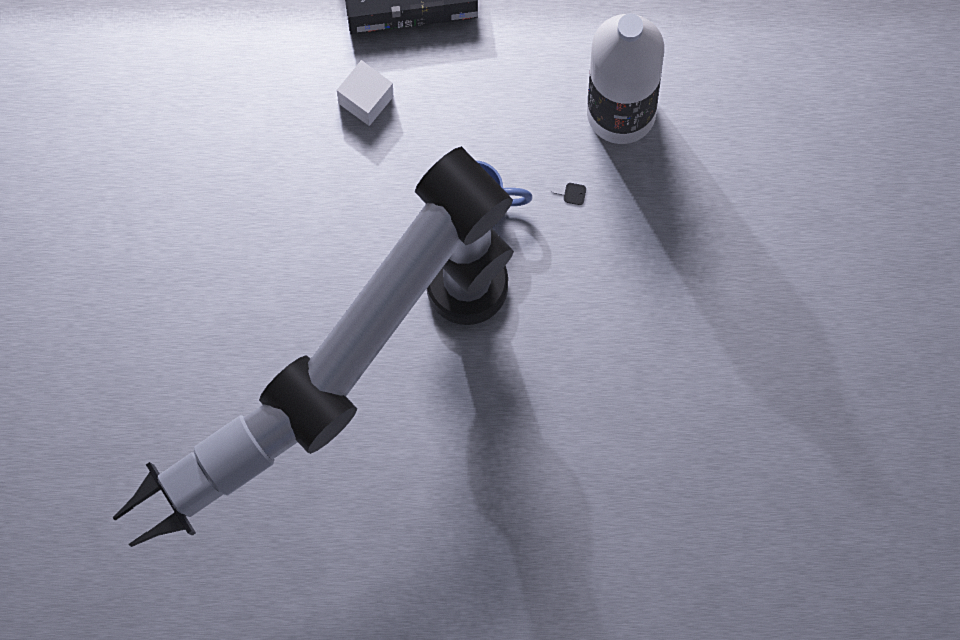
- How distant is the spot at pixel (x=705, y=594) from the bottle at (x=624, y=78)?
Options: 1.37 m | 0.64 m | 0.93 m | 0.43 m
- 0.64 m
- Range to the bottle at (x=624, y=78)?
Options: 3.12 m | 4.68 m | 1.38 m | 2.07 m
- 4.68 m
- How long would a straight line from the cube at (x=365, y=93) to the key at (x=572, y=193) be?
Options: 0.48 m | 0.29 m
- 0.29 m
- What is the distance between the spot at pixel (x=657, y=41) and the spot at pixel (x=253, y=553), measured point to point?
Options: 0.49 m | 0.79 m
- 0.79 m
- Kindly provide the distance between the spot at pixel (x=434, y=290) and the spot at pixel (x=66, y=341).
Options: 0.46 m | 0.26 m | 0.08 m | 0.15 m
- 0.46 m
